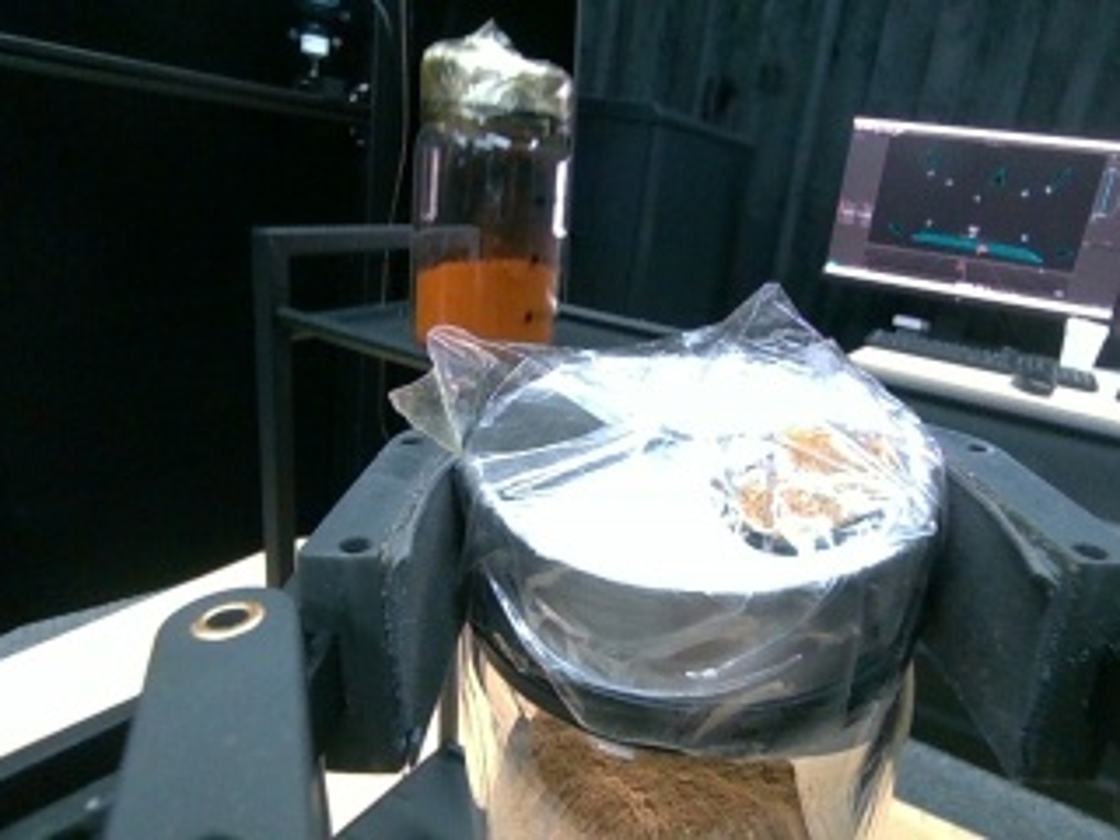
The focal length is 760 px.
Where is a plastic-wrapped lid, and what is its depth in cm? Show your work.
Location: (481, 78)
Endpoints: (421, 69), (561, 72)
Apparent size = √((561 − 421)² + (72 − 69)²) = 140 px
Actual size ≈ 4.8 cm
Distance = focal length × actual size ÷ apparent size = 760 × 4.8 ÷ 140 = 26.1 cm
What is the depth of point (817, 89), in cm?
211.3
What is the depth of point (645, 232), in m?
1.65
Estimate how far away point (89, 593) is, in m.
1.25
